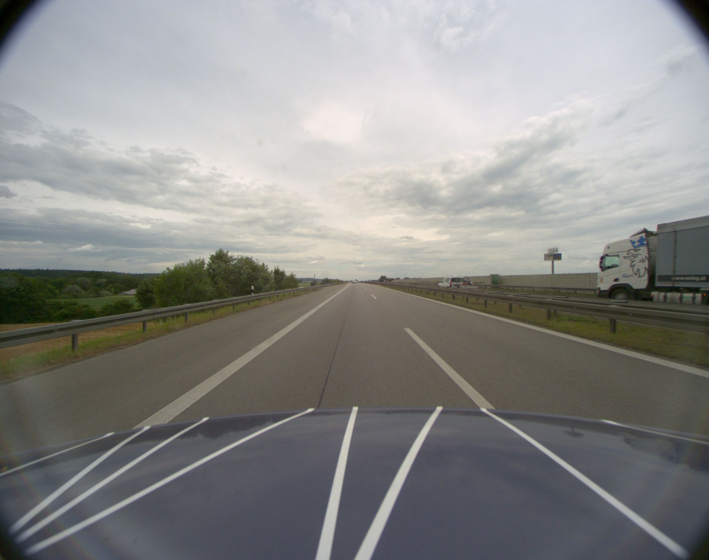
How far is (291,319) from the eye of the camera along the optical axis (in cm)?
1090

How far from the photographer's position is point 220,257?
1010 inches

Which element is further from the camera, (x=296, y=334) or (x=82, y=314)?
(x=82, y=314)

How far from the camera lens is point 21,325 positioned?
56.0m

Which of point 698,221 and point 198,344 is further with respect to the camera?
point 698,221

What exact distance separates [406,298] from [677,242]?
1373 centimetres

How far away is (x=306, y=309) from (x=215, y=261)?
604 inches

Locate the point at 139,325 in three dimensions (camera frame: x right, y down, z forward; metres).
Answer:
(-6.41, 1.25, 7.38)

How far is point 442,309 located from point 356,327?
606cm

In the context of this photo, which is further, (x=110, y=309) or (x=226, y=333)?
(x=110, y=309)

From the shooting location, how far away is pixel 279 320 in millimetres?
10592

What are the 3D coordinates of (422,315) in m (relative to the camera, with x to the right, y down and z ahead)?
(2.86, 1.42, 10.74)

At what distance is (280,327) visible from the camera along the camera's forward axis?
29.6 feet

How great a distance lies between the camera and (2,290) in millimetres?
57463

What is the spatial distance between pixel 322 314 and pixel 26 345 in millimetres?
8662

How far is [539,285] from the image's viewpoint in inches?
1251

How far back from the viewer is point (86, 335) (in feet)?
19.4

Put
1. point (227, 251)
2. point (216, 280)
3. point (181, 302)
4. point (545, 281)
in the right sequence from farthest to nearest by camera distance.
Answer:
point (545, 281) > point (227, 251) > point (216, 280) > point (181, 302)

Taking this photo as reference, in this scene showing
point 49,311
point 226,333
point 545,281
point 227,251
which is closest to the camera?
point 226,333

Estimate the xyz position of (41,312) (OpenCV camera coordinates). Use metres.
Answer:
(-78.75, 7.42, 62.45)

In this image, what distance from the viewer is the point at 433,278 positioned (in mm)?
73498

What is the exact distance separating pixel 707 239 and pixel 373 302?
15.2 meters

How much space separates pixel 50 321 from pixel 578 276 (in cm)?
10665
